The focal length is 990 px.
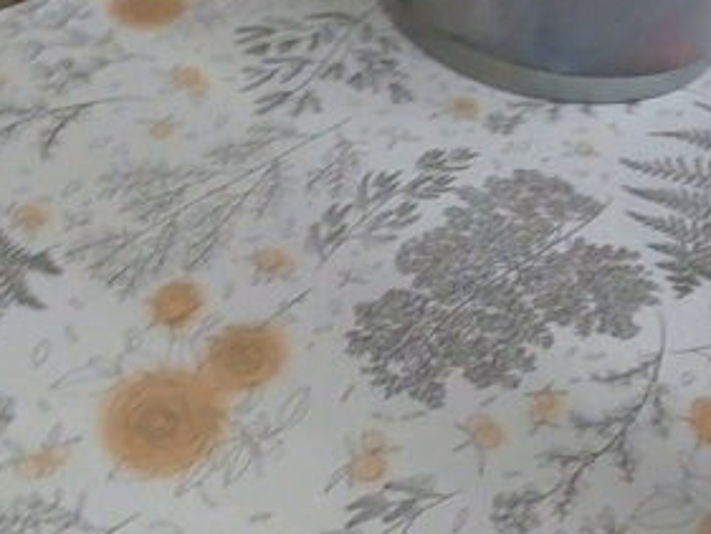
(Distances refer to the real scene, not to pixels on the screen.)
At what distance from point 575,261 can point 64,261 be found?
222mm

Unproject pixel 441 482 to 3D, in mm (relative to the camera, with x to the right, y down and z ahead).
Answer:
(32, 78, 362)

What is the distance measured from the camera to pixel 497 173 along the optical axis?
47.7 centimetres

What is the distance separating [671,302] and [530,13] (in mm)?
159

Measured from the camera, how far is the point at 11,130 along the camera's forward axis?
469 mm

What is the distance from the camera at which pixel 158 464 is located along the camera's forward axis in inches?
14.14

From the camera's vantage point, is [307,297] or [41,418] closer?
[41,418]

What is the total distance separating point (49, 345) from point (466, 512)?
172 millimetres

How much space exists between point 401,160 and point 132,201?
128 millimetres

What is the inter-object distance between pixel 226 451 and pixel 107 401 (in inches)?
1.96

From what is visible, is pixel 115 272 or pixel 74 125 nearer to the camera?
pixel 115 272

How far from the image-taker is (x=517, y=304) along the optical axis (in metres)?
0.422

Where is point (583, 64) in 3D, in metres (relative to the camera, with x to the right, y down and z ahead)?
(0.117, -0.104, 0.499)

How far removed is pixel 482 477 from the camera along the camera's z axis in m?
0.365

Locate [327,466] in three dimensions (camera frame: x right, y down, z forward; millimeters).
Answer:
(-10, 72, 363)

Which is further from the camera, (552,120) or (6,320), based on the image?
(552,120)

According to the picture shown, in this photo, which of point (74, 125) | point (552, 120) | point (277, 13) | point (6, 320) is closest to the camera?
point (6, 320)

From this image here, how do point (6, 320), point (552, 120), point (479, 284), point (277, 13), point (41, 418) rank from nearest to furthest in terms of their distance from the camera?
point (41, 418) < point (6, 320) < point (479, 284) < point (552, 120) < point (277, 13)

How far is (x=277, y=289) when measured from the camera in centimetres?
41.7

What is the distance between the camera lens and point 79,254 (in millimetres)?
422

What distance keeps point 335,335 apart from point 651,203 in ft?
0.575

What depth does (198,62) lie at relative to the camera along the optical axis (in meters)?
0.515

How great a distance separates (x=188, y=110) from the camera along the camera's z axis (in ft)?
1.605
